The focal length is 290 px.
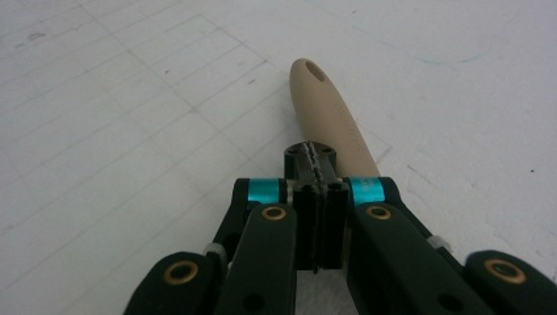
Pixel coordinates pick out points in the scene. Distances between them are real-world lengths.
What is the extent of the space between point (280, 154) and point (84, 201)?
0.257ft

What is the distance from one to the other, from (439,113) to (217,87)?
10.8 centimetres

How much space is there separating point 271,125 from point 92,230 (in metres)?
0.08

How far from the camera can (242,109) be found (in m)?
0.13

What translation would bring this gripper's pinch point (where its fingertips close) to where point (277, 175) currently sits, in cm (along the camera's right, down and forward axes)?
(-0.9, -0.1, 0.4)

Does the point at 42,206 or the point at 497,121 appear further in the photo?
the point at 497,121

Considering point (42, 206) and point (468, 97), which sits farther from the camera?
point (468, 97)

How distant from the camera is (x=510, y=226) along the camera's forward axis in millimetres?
107

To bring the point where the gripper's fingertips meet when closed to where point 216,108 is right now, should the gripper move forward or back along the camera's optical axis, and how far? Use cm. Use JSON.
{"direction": "forward", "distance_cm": 2.2}

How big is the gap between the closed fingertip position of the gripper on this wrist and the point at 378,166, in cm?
3.4

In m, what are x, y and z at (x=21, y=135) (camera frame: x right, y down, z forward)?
(-0.112, -0.010, 0.123)

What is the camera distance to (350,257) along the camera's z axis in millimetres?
73

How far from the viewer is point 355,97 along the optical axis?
0.14m

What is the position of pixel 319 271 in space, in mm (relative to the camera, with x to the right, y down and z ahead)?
(14, 38, 95)

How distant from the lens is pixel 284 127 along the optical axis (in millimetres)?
129

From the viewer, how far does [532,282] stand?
5.0cm

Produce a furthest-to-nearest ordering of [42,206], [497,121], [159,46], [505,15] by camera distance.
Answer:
1. [505,15]
2. [159,46]
3. [497,121]
4. [42,206]

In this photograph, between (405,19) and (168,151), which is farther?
(405,19)

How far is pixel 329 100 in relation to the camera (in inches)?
4.15

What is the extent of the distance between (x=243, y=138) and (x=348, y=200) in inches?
2.54

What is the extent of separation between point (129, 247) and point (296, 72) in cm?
9.5

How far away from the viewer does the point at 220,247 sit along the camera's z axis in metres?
0.07

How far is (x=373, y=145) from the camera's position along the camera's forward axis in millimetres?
125

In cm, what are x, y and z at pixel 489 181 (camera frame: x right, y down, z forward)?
(8.7, 1.0, 11.7)

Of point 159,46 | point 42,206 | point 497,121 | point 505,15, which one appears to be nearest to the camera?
point 42,206

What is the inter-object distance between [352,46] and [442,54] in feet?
0.16

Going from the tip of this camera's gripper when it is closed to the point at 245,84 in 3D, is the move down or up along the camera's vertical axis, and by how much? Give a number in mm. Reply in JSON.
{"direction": "up", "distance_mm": 45}
